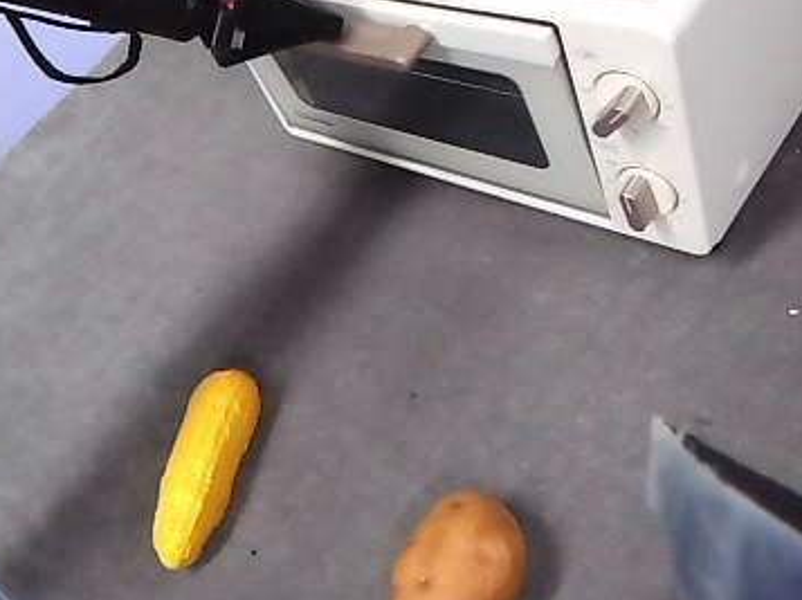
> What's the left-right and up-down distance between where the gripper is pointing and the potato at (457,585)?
Right: 7.1 centimeters; down: 26.3 centimeters
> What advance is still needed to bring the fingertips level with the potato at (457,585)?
29.7 centimeters
